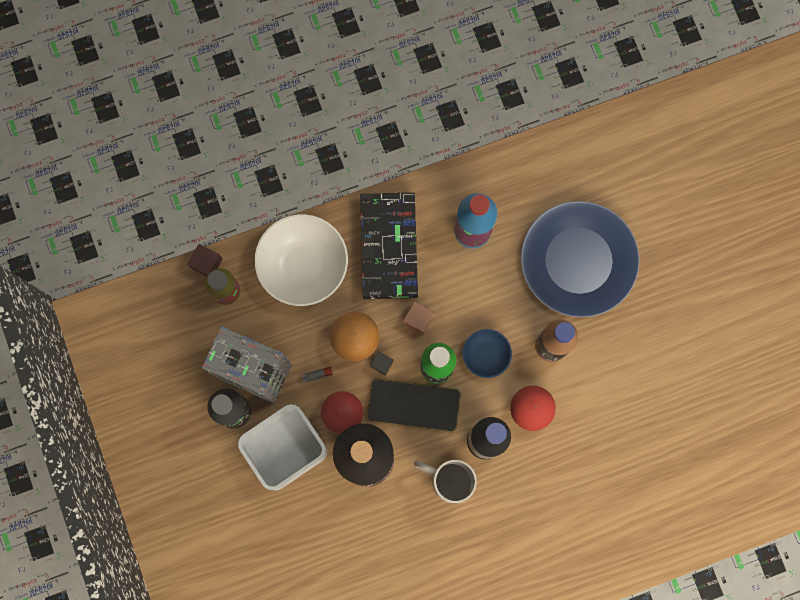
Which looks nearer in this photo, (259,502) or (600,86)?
(259,502)

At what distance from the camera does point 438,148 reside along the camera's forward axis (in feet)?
9.992

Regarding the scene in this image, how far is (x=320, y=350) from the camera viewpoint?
204.3 centimetres

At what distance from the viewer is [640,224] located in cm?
207.8

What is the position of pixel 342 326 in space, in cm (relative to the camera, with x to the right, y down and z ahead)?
(-9.2, 4.2, 197.9)

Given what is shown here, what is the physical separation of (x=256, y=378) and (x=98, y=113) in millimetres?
1426

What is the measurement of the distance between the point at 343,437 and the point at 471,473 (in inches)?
10.47

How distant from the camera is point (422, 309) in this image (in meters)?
2.015

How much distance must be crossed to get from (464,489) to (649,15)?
5.208 feet

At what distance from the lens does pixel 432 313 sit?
2.014m

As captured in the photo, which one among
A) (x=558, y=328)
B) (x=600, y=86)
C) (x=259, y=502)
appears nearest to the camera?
(x=558, y=328)

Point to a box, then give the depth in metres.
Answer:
(247, 364), 1.871 metres

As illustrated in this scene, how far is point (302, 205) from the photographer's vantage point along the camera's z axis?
302.2 cm

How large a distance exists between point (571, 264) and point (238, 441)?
2.042 feet

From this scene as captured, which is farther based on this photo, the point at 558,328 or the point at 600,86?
the point at 600,86

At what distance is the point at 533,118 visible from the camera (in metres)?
3.058

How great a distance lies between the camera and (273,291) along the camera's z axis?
202.2cm

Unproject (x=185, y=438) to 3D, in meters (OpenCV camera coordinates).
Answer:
(-0.350, 0.226, 2.019)
